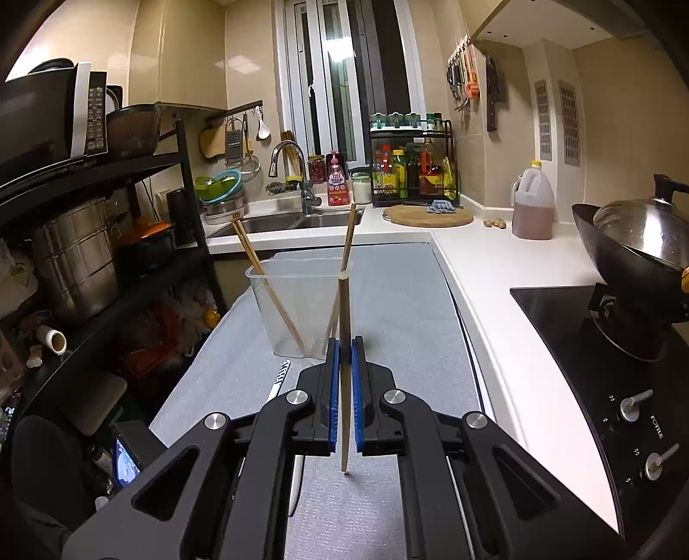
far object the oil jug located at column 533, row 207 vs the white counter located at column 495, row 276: oil jug
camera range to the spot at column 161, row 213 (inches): 39.3
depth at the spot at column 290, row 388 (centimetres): 36.0
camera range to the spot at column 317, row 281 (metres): 0.354
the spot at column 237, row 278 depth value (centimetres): 97.7
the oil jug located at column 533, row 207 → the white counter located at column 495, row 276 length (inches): 14.1
